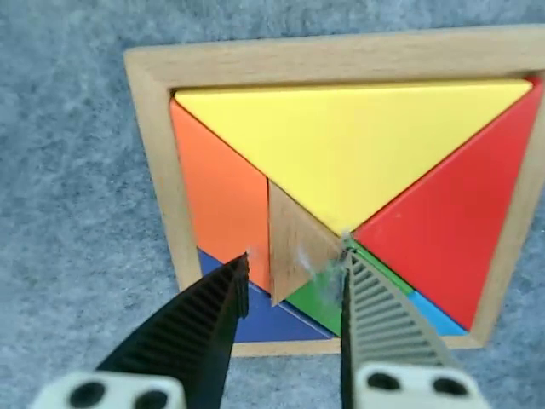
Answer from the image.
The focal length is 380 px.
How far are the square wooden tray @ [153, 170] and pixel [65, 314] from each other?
8.4 centimetres
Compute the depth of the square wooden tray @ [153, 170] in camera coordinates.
11.9 centimetres
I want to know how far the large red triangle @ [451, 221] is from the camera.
12.6 centimetres
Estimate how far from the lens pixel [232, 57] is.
10.0 centimetres
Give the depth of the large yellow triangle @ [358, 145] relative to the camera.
11.2 centimetres
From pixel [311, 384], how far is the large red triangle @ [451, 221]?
10.7 centimetres
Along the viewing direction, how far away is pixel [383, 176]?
11.7 centimetres
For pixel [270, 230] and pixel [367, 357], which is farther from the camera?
Pixel [270, 230]
